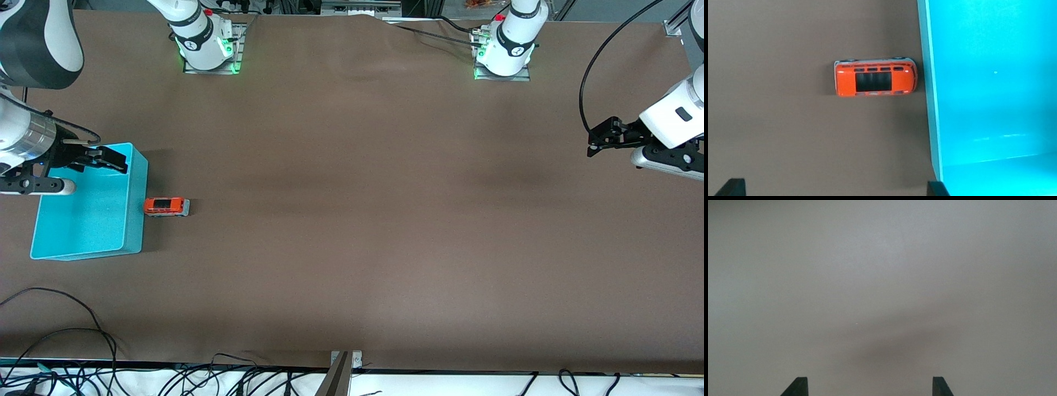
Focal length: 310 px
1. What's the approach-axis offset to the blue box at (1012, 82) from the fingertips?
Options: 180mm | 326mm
326mm
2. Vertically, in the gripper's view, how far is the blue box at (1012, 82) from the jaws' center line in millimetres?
up 9mm
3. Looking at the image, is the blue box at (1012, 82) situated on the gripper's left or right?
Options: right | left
right
